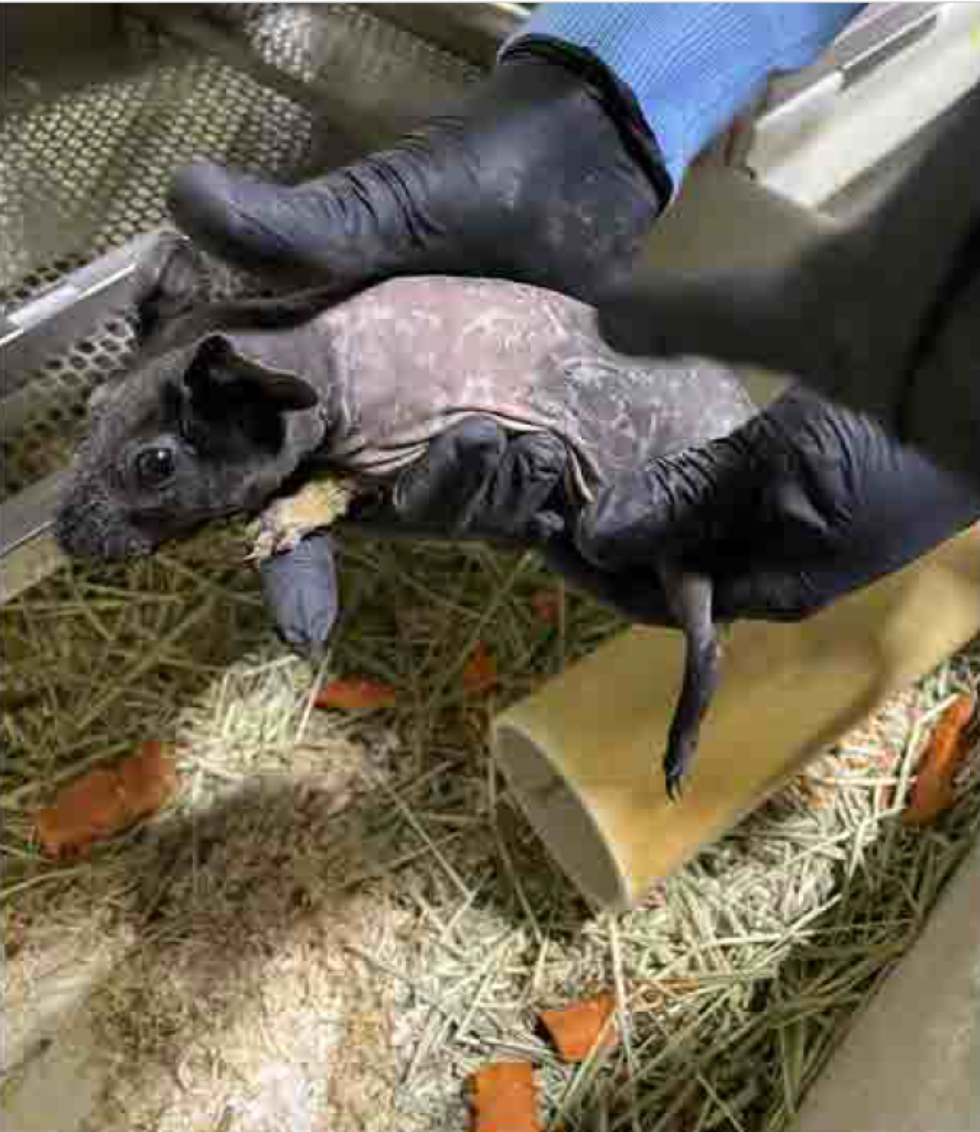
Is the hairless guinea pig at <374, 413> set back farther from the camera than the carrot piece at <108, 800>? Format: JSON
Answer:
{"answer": false}
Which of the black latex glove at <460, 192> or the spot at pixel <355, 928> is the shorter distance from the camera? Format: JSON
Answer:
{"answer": "black latex glove at <460, 192>"}
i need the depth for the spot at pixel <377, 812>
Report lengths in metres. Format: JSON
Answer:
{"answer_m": 0.677}
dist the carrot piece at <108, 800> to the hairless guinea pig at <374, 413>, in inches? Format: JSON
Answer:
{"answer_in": 8.8}
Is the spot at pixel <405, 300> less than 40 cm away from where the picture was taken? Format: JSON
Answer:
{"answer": false}
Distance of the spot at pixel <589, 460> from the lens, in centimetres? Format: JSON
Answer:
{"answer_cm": 52.3}
